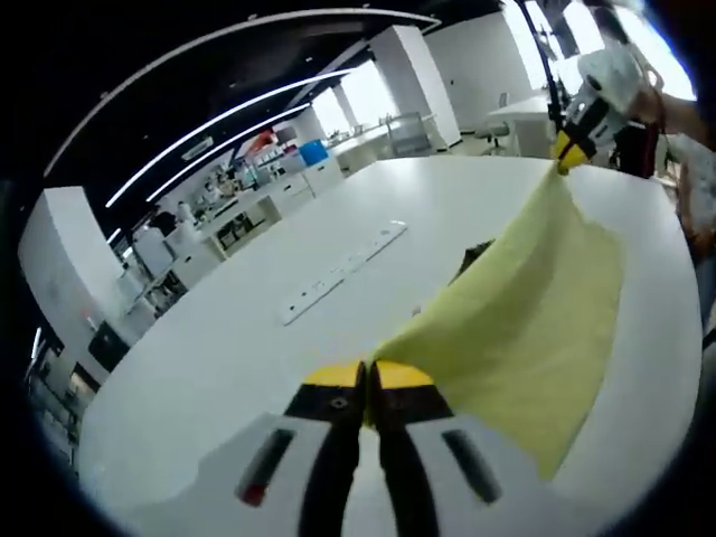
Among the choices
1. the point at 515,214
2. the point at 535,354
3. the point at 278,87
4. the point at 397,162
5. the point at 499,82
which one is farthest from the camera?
the point at 278,87

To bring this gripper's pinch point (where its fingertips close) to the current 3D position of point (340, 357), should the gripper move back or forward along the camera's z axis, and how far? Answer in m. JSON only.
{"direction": "forward", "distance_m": 0.145}

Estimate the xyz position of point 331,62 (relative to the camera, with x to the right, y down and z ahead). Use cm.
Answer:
(-79.4, -466.8, 398.9)

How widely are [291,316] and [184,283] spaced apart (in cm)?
203.6

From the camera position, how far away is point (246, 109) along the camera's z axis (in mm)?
4531

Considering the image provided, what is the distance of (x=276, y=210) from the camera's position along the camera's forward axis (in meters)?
2.177

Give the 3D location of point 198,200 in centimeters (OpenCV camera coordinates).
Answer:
(-438.6, -160.8, 490.5)

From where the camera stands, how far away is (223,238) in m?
4.180

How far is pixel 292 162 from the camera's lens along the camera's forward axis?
257.8cm

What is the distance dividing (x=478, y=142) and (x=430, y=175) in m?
4.081

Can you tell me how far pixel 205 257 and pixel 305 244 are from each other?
71.20 inches

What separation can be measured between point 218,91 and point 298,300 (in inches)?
178.25

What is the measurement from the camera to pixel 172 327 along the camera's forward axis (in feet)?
1.766

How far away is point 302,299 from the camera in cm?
39.4

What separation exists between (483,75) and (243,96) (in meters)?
4.948

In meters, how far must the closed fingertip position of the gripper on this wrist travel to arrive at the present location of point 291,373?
0.199

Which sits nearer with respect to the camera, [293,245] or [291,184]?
[293,245]

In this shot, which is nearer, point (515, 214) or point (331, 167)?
point (515, 214)

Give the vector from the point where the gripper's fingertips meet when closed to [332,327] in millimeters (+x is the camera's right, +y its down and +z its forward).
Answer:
(-43, 40, 193)

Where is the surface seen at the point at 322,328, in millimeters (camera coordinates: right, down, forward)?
(-61, 94, 322)

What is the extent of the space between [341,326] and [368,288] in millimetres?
75

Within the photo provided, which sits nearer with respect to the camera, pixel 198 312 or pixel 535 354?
pixel 535 354

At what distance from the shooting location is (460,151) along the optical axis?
3.521 m

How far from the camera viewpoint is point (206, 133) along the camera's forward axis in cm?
431.0

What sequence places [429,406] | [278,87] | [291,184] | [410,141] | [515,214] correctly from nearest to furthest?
[429,406] → [515,214] → [291,184] → [410,141] → [278,87]

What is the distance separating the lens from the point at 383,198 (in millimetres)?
634

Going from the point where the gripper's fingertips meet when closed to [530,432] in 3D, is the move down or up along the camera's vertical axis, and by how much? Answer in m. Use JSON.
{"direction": "down", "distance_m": 0.080}
